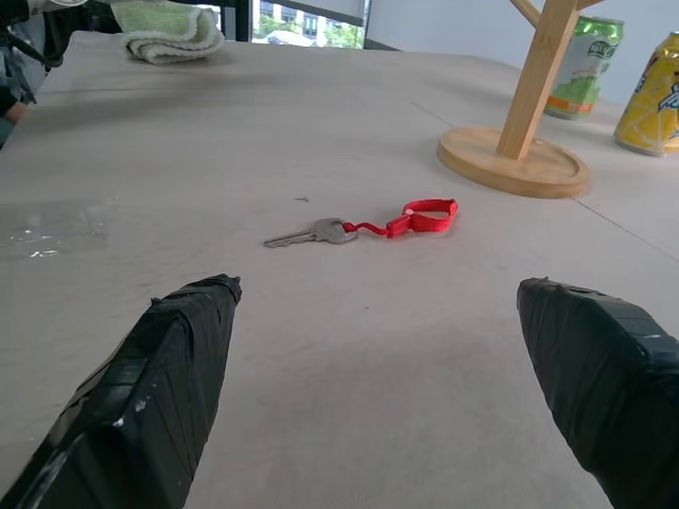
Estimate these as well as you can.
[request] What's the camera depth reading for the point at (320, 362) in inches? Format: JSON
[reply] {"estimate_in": 6.4}
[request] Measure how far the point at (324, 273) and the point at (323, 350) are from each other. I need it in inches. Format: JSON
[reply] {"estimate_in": 2.0}
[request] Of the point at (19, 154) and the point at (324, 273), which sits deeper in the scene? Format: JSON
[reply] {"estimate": "point at (19, 154)"}
